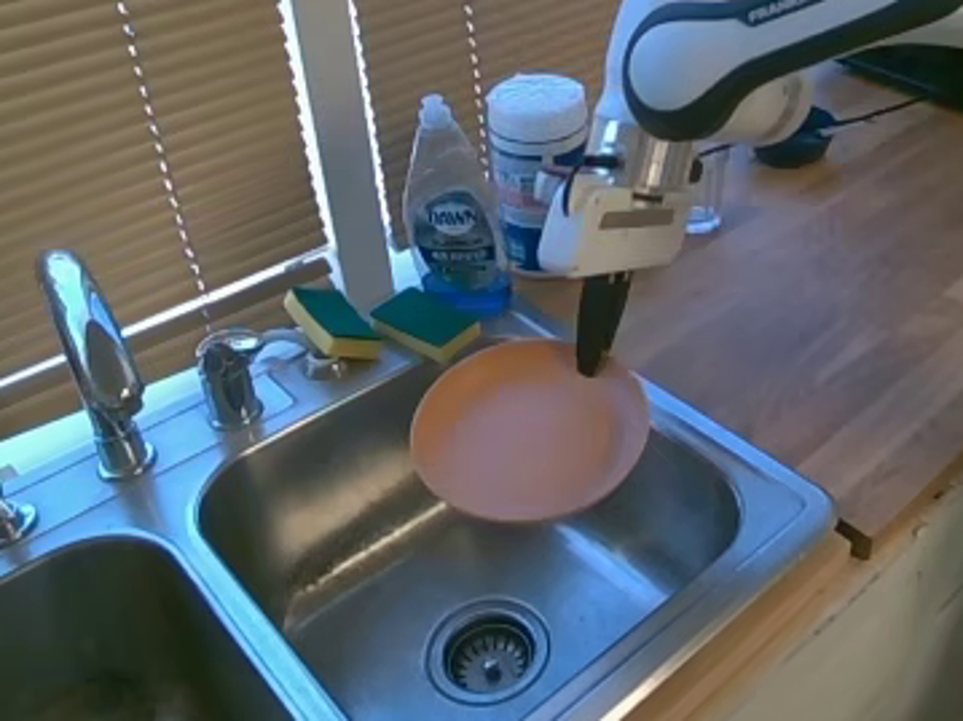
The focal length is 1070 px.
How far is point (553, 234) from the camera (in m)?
0.85
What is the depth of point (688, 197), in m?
0.98
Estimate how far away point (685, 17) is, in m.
0.77
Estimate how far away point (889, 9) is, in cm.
70.8
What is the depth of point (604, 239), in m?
0.88
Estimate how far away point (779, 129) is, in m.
0.85
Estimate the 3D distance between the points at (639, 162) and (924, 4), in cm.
27.8
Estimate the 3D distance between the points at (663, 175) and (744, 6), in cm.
19.2
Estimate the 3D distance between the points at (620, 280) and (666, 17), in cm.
26.2
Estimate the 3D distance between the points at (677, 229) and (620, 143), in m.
0.14
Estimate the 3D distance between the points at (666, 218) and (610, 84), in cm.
14.8
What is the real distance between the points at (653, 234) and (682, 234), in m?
0.06
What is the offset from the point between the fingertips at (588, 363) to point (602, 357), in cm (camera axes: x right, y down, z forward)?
1.2, -0.6, -0.6
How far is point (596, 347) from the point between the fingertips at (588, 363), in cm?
2.5
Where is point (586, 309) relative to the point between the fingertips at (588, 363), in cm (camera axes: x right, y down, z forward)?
-0.2, -5.0, -1.9
